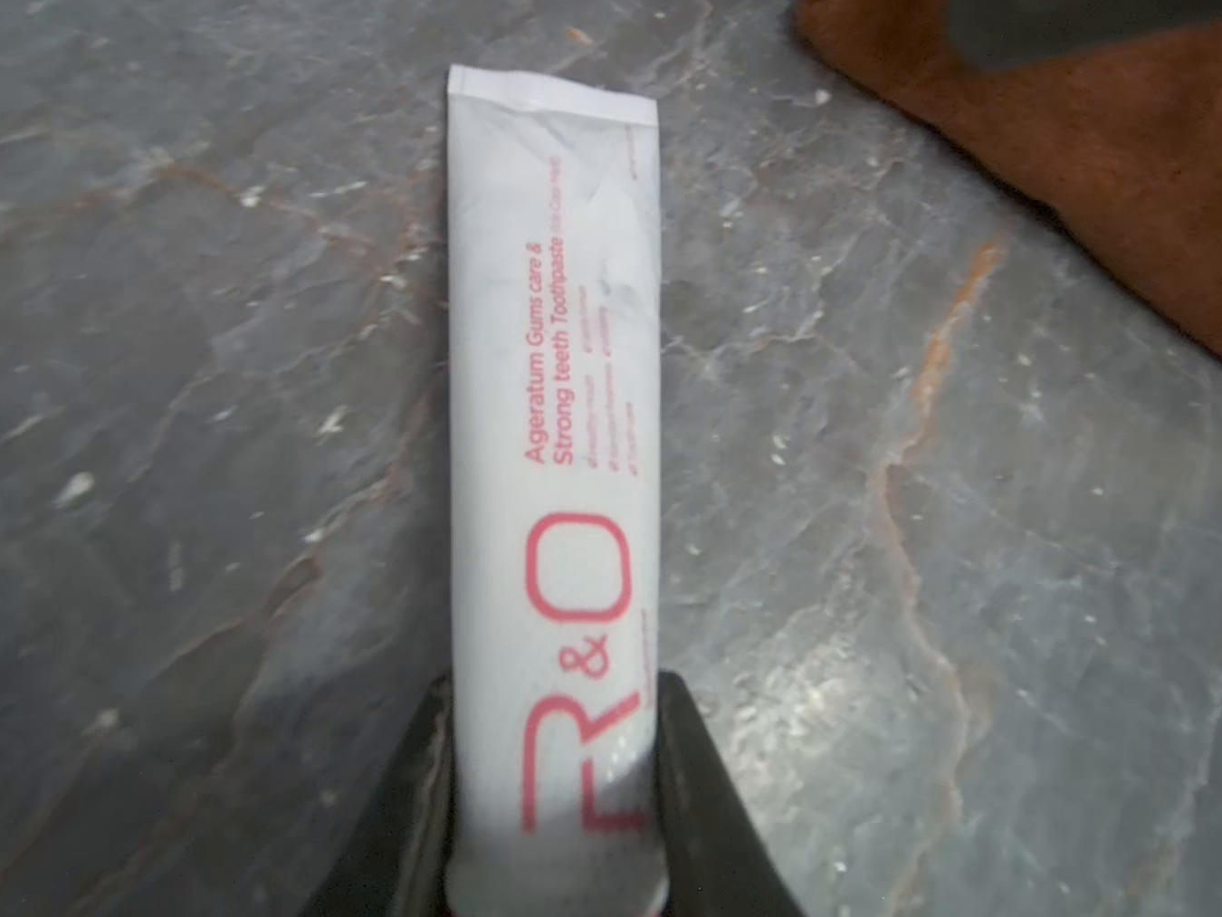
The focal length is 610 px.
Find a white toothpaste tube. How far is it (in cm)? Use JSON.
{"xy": [553, 148], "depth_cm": 12.0}
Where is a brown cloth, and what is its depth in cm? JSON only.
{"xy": [1205, 144], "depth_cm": 12.8}
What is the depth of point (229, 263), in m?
0.116
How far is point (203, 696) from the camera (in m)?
0.095
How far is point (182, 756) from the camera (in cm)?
9.2
